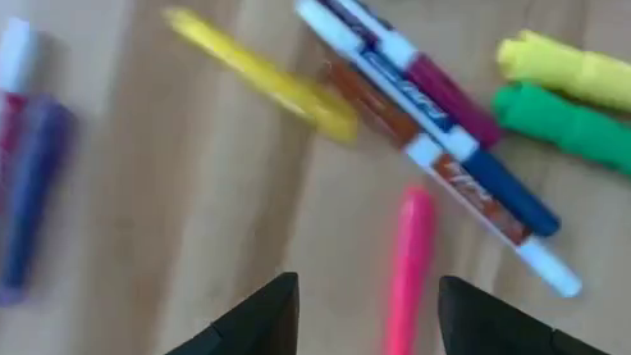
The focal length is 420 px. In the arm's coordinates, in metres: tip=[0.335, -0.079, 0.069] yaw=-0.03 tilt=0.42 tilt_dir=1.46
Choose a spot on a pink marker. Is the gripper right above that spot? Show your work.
Pink marker: at (415, 237)
Going straight down, the gripper lands at: (359, 281)
Error right in the picture ≈ 0.022 m
Error up in the picture ≈ 0.018 m
Picture right, in the arm's axes = (cos(yaw), sin(yaw)) = (cos(-0.03), sin(-0.03)) = (1.000, -0.030)
Picture up, in the arm's axes = (-sin(yaw), cos(yaw)) = (0.030, 1.000)
Move = error right * picture right + error up * picture up = 0.022 * (1.000, -0.030) + 0.018 * (0.030, 1.000) = (0.023, 0.017) m
Target = tip + move = (0.335, -0.079) + (0.023, 0.017) = (0.358, -0.062) m
Distance to move = sqrt(0.023^2 + 0.017^2) = 0.029 m
Lined up (within 0.02 m)? 0.029 >= 0.02, so no
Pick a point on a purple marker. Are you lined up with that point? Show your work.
Purple marker: at (50, 119)
Going straight down, the gripper lands at: (359, 281)
Error right in the picture ≈ -0.123 m
Error up in the picture ≈ 0.064 m
Picture right, in the arm's axes = (cos(yaw), sin(yaw)) = (cos(-0.03), sin(-0.03)) = (1.000, -0.030)
Picture up, in the arm's axes = (-sin(yaw), cos(yaw)) = (0.030, 1.000)
Move = error right * picture right + error up * picture up = -0.123 * (1.000, -0.030) + 0.064 * (0.030, 1.000) = (-0.121, 0.068) m
Target = tip + move = (0.335, -0.079) + (-0.121, 0.068) = (0.214, -0.011) m
Distance to move = sqrt((-0.121)^2 + 0.068^2) = 0.139 m
Lined up (within 0.02 m)? 0.139 >= 0.02, so no
